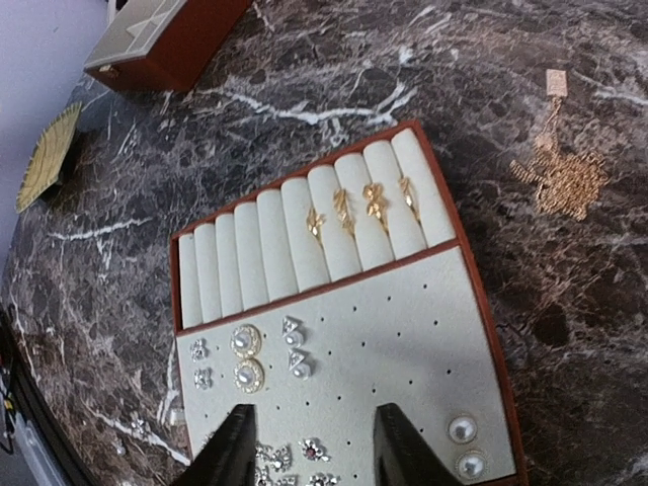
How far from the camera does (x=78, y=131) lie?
44.0 centimetres

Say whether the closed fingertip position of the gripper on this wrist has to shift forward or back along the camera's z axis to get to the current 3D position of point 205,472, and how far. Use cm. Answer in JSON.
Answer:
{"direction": "back", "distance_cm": 3.4}

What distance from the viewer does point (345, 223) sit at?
0.480 feet

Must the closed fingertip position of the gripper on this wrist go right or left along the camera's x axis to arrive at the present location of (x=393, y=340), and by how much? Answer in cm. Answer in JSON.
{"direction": "right", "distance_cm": 2.9}

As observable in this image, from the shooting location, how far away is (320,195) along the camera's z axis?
15.8cm

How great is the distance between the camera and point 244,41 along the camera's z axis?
10.73 inches

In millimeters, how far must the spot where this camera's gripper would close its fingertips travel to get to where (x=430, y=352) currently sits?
49

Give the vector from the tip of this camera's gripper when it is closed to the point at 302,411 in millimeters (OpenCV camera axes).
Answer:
(-5, 17, 38)

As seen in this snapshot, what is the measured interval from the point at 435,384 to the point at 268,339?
7.4 centimetres

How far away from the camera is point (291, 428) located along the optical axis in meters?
0.131

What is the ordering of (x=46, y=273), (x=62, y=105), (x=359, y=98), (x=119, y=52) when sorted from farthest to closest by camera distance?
1. (x=62, y=105)
2. (x=119, y=52)
3. (x=46, y=273)
4. (x=359, y=98)

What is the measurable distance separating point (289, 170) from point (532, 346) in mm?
157

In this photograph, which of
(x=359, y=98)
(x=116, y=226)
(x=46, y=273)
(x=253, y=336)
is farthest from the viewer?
(x=46, y=273)

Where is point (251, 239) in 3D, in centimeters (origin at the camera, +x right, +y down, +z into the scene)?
(-3.1, -0.2, 17.1)

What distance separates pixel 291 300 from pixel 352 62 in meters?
0.155

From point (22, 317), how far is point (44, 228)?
13.7 cm

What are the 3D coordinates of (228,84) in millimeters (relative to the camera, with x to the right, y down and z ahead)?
(-71, -131, 260)

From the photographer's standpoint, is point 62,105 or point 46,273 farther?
point 62,105

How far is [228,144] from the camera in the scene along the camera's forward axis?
0.235 meters

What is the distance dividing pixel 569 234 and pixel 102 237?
1.168 ft

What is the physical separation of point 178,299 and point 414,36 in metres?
0.214

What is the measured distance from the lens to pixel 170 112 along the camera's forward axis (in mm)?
293

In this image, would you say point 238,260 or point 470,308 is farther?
point 238,260

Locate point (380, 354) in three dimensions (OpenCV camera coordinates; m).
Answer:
(0.025, 0.042, 0.124)

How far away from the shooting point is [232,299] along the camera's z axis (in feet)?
0.542

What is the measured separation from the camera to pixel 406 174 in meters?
0.142
